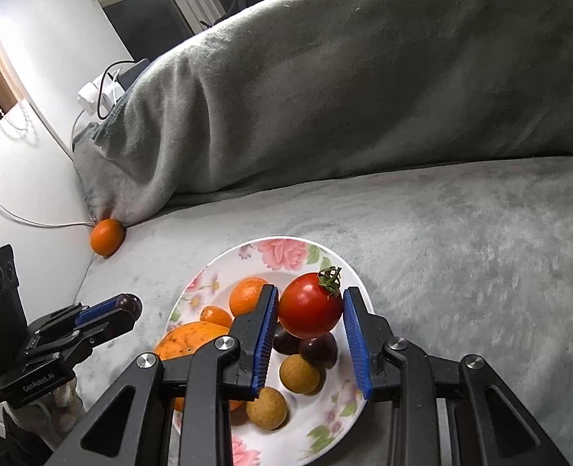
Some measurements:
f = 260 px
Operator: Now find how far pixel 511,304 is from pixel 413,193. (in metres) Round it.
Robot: 0.13 m
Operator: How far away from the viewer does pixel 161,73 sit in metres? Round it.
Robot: The camera is 0.23 m from pixel 161,73.
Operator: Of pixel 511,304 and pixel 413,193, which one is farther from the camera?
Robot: Farther: pixel 413,193
